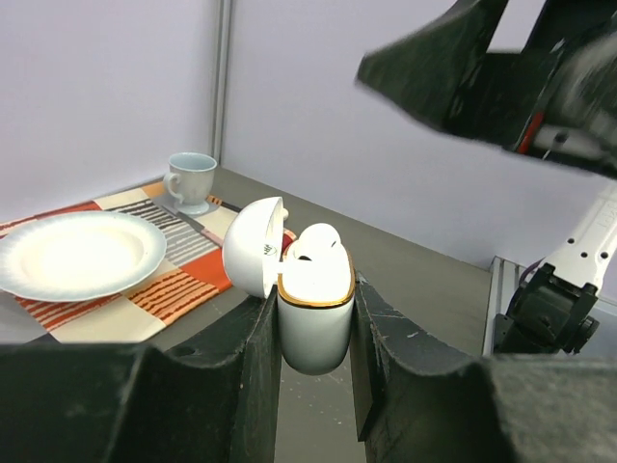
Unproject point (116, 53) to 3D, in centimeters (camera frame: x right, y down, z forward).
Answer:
(-35.2, -31.8, 66.3)

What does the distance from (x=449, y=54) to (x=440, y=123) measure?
0.035m

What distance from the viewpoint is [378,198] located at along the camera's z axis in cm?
84.8

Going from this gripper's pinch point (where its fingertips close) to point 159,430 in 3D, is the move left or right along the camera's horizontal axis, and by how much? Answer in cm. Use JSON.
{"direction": "left", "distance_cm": 1.6}

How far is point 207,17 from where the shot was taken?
2.674ft

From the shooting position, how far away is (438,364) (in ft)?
0.218

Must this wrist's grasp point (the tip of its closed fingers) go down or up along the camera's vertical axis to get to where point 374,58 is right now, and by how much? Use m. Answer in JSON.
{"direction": "up", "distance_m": 0.097}

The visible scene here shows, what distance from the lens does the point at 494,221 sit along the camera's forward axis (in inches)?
29.73

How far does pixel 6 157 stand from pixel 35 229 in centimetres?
14.1

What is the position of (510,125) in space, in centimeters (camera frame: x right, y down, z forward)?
(10.2, -5.5, 19.3)

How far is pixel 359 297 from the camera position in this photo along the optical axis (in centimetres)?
11.4

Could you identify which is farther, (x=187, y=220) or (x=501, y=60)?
(x=187, y=220)

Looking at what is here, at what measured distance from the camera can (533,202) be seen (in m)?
0.708

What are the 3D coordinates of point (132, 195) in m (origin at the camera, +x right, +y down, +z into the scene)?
(-0.338, -0.069, 0.700)

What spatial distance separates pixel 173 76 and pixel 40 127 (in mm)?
290

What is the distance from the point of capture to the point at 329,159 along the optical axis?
2.847 ft

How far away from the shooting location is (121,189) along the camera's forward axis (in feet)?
2.526

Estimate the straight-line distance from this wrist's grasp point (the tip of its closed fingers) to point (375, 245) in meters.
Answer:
0.606

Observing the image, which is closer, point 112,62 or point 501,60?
point 501,60

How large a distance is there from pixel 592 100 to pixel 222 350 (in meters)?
0.187

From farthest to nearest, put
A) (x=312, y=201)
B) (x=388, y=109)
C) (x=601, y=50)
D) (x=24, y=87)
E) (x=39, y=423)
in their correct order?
(x=312, y=201)
(x=388, y=109)
(x=24, y=87)
(x=601, y=50)
(x=39, y=423)

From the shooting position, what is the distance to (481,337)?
56.4 centimetres

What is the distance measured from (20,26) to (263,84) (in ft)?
1.502

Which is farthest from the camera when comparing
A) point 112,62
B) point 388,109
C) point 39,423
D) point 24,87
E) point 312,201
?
point 312,201

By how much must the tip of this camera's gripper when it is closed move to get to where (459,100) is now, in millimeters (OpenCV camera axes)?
(80, -92, 59)

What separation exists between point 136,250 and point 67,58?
33.6cm

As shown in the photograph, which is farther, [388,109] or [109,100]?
[388,109]
